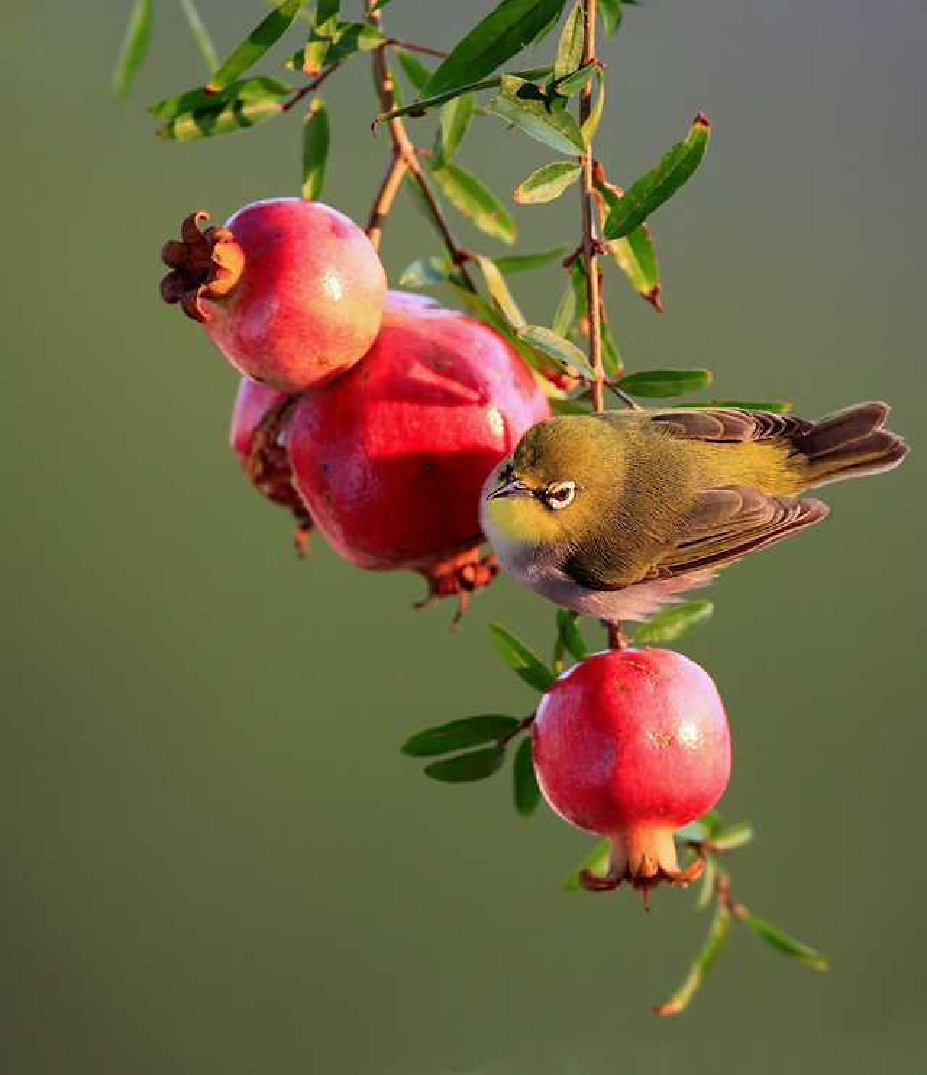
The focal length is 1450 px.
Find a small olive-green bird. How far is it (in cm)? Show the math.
Pixel: (664, 496)
Endpoints: (490, 539), (901, 441)
Size in pixels = √((901 - 490)² + (539 - 441)²) = 423 px
Actual size ≈ 9.8 cm
Depth = focal length · actual size / size in pixels = 1450 · 9.8 / 423 = 33.6 cm
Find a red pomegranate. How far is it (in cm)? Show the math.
Pixel: (413, 444)
Endpoints: (372, 568), (456, 313)
Size in pixels = √((456 - 372)² + (568 - 313)²) = 268 px
Actual size ≈ 6.3 cm
Depth = focal length · actual size / size in pixels = 1450 · 6.3 / 268 = 34.1 cm
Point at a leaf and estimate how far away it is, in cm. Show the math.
Pixel: (219, 97)
Endpoints: (148, 110), (290, 86)
Size in pixels = √((290 - 148)² + (110 - 86)²) = 144 px
Actual size ≈ 3.4 cm
Depth = focal length · actual size / size in pixels = 1450 · 3.4 / 144 = 34.2 cm
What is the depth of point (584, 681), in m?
0.316
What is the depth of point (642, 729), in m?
0.311
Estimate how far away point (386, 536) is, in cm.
33.8
